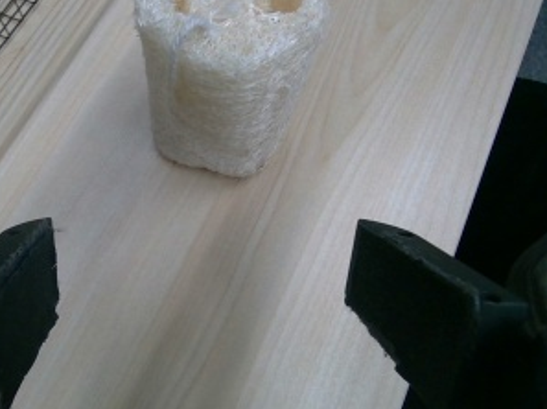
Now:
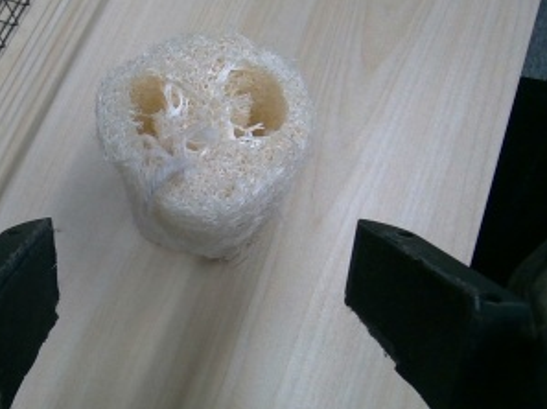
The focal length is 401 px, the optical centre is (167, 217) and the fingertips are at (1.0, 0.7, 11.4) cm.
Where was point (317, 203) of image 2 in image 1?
[326, 142]
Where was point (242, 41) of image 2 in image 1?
out of view
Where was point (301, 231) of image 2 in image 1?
[309, 165]
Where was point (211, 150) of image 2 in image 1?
[233, 22]
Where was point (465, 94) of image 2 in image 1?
[470, 64]
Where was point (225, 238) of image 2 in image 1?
[239, 126]
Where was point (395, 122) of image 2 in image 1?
[404, 77]
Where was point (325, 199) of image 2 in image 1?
[333, 140]
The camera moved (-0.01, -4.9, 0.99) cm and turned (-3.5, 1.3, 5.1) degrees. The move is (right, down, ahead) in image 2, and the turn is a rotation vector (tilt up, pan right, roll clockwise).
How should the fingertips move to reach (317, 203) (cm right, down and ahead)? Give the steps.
In image 1: (326, 142)
Lens distortion: small
With the camera's turn undone = (326, 142) rotated by (3.5, -1.3, -5.1) degrees = (309, 104)
Disparity in y = 104 − 203 = -99 px
Pixels from centre = 104 − 217 = -113 px
Depth = (focal length × move down − pixels from centre × move ahead) ÷ disparity = (401 × (-4.9) − (-113) × 0.99) ÷ (-99) = (-1964.9 − (-111.87)) ÷ (-99) = -1853.03 ÷ (-99) = 18.7 cm
Right of the camera = (x − centre x) × depth ÷ focal length = (317 − 167) × 18.7 ÷ 401 = 7.0 cm
Down from the camera = (y − centre y) × depth ÷ focal length = (203 − 217) × 18.7 ÷ 401 = -0.7 cm
From the fingertips = (right, down, depth) − fingertips = (7.0, -0.7, 18.7) − (1.0, 0.7, 11.4) = (6.0, -1.4, 7.3) cm
Between the fingers? no
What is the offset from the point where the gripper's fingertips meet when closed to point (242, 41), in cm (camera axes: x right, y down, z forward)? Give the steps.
In image 1: out of view, so can't triangulate
Depth by eye ≈ 12.0 cm
Right of the camera = (x − centre x) × depth ÷ focal length = (242 − 167) × 12.0 ÷ 401 = 2.2 cm
Down from the camera = (y − centre y) × depth ÷ focal length = (41 − 217) × 12.0 ÷ 401 = -5.3 cm
From the fingertips = (right, down, depth) − fingertips = (2.2, -5.3, 12.0) − (1.0, 0.7, 11.4) = (1.2, -6.0, 0.6) cm
Between the fingers? no
